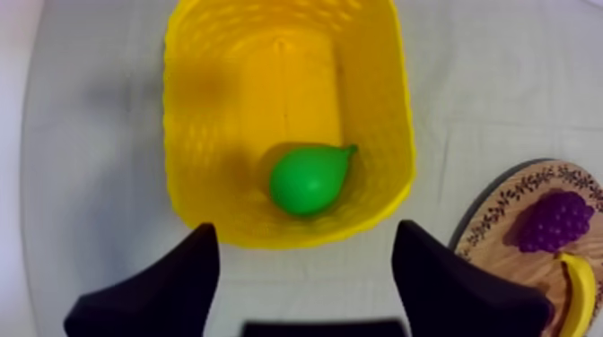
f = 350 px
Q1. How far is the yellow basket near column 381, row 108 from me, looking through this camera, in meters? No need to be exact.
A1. The yellow basket near column 381, row 108 sits about 0.30 m away.

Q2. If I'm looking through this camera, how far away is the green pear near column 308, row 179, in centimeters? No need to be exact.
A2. The green pear near column 308, row 179 sits about 30 cm away.

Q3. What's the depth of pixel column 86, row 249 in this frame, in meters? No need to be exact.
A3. Its depth is about 0.35 m.

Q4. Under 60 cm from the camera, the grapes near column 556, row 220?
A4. Yes.

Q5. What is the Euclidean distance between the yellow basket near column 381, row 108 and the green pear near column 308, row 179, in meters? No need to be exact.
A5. 0.09 m or so.

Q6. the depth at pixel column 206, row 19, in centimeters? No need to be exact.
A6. About 28 cm.

